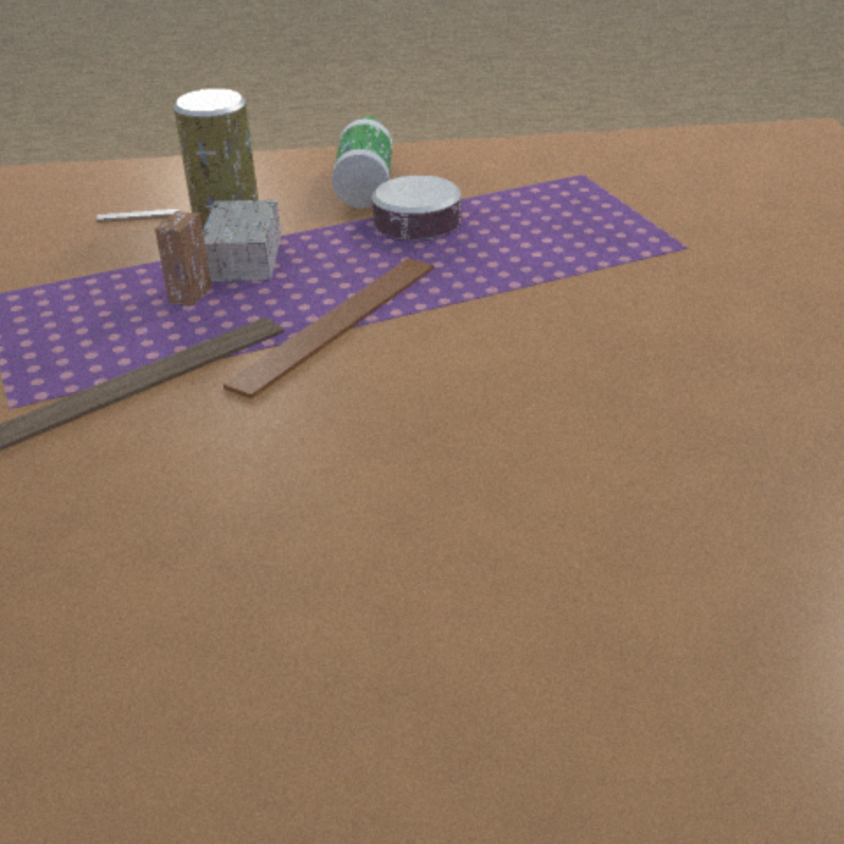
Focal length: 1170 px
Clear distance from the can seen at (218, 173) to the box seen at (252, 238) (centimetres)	0.8 centimetres
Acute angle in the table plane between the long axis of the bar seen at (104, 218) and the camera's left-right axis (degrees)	6 deg
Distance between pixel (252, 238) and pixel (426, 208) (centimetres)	16.5 centimetres
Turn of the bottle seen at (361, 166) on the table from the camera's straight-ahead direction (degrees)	3 deg
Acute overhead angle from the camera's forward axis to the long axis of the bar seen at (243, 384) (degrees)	36 deg
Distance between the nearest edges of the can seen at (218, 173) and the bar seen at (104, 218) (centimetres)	2.0 centimetres
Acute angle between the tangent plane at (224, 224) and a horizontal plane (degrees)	0 deg
